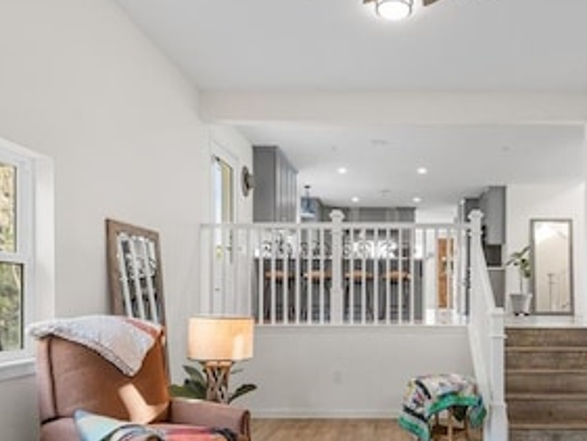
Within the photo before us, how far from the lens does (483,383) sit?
14.8 ft

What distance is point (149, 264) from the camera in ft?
16.0

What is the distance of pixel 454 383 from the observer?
14.0 feet

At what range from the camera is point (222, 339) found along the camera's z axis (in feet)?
13.5

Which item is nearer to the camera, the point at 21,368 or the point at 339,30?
the point at 21,368

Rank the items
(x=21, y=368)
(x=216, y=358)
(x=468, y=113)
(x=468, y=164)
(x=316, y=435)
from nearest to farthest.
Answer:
(x=21, y=368)
(x=216, y=358)
(x=316, y=435)
(x=468, y=113)
(x=468, y=164)

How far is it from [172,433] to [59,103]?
1990 mm

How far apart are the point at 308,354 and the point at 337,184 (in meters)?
5.23

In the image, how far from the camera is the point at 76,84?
399 centimetres

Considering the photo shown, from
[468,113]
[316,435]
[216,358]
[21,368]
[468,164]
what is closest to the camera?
[21,368]

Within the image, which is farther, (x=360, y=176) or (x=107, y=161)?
(x=360, y=176)

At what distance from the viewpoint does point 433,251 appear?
6.69 m

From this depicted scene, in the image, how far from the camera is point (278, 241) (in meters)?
6.75

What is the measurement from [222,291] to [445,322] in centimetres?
230

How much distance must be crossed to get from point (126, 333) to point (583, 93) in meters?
4.69

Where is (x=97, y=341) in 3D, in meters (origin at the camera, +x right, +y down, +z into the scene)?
(-0.97, 0.63, 3.22)

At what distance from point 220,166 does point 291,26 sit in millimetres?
2644

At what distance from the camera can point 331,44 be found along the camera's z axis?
16.2ft

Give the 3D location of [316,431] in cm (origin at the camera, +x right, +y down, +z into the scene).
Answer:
(21, 182, 505)

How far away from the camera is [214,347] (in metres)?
4.10

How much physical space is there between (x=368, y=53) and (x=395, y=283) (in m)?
2.14

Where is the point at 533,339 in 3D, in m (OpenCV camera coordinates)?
(2.29, 1.12, 5.36)
